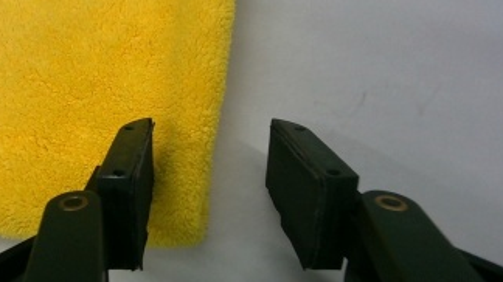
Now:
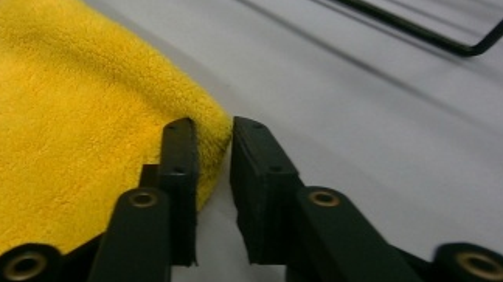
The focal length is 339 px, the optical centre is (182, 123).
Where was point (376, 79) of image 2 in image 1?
out of view
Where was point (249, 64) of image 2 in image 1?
out of view
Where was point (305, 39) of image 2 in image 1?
out of view
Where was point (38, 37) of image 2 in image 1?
out of view
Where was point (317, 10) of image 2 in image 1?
out of view
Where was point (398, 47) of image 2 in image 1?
out of view
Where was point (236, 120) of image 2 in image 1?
on the gripper
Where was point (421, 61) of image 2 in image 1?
out of view
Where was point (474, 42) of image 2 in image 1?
out of view
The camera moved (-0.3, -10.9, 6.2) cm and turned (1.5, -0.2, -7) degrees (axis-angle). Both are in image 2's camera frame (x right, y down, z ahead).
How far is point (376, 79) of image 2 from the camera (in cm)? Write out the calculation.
In image 1: out of view, so can't triangulate
Depth ≈ 13.0 cm
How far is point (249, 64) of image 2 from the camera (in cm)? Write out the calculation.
In image 1: out of view, so can't triangulate
Depth ≈ 14.1 cm
